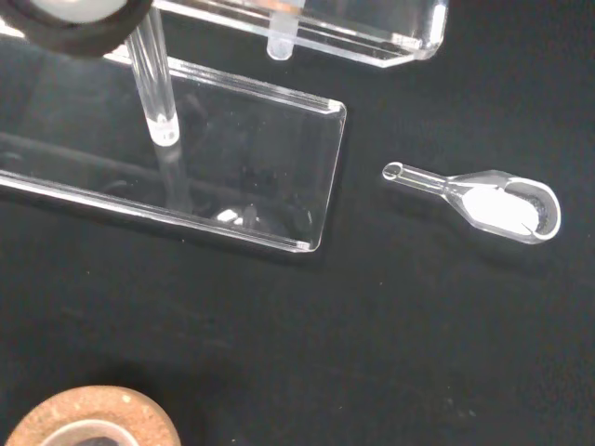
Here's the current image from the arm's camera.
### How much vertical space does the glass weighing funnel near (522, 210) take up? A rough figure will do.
I'd say 23 mm.

